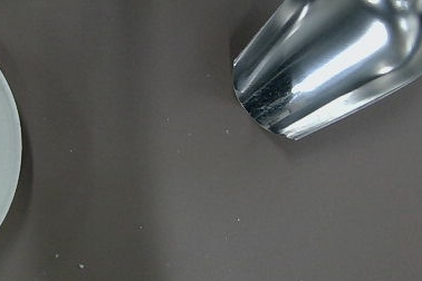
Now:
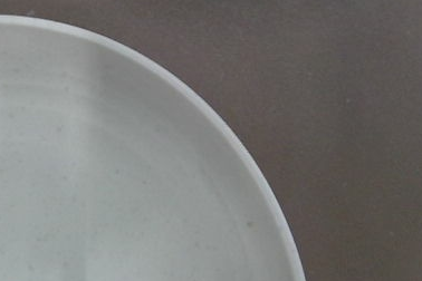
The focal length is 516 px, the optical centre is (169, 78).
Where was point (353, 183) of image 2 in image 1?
[57, 69]
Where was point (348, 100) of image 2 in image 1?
[53, 31]
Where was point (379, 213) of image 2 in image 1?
[69, 81]
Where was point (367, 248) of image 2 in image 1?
[65, 97]
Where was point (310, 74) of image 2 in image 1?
[35, 21]
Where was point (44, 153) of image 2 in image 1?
out of view
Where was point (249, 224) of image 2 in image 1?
[3, 89]
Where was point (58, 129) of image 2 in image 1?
out of view
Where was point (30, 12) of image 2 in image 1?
out of view
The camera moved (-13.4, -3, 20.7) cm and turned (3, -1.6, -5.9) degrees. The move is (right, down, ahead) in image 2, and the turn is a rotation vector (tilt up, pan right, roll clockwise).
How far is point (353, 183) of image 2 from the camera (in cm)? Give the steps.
Same point in image 1: (57, 69)
Lens distortion: small
Corrected for the turn = (57, 69) rotated by (-3, 1.6, 5.9) degrees = (72, 85)
Disparity in x = 72 - 353 = -281 px
Pixels from centre = 72 - 169 = -97 px
Depth = (focal length · move right - pixels from centre · move ahead) / disparity = (516 · (-13.4) - (-97) · 20.7) / (-281) = (-6914.4 - (-2007.9)) / (-281) = -4906.5 / (-281) = 17.5 cm
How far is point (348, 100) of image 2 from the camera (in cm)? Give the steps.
Same point in image 1: (53, 31)
Lens distortion: small
Corrected for the turn = (53, 31) rotated by (-3, 1.6, 5.9) degrees = (72, 47)
Disparity in x = 72 - 348 = -276 px
Pixels from centre = 72 - 169 = -97 px
Depth = (focal length · move right - pixels from centre · move ahead) / disparity = (516 · (-13.4) - (-97) · 20.7) / (-276) = (-6914.4 - (-2007.9)) / (-276) = -4906.5 / (-276) = 17.8 cm
